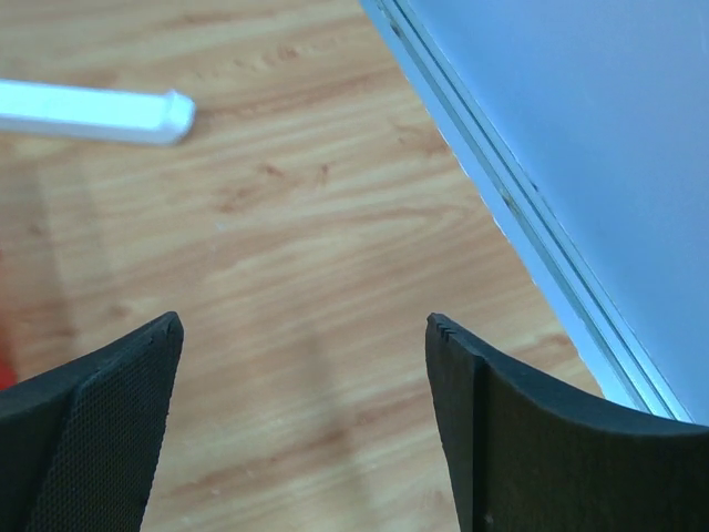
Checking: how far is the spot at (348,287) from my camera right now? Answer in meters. Roughly 0.310 meters.
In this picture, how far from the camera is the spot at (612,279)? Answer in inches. Close to 15.2 inches.
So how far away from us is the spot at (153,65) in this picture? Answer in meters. It's about 0.370 meters away.
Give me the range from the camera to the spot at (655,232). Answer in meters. That's 0.339 meters.
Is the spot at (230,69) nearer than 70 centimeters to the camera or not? yes
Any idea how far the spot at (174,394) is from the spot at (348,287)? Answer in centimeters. Just about 12.3 centimeters.
